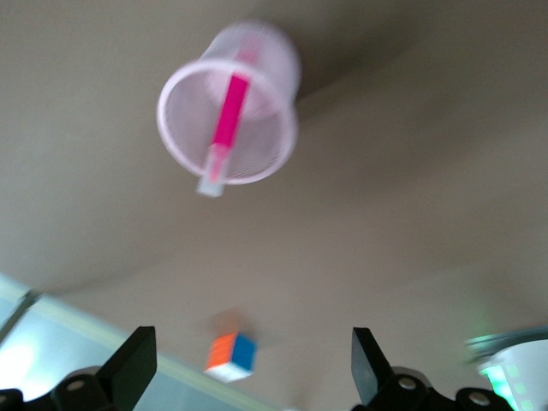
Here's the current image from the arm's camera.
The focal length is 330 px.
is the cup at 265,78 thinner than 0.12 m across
yes
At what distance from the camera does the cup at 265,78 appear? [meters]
0.200 m
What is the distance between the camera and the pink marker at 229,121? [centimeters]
24.7 cm
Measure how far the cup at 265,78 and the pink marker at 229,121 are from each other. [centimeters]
5.6 cm
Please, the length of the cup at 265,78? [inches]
4.8 in
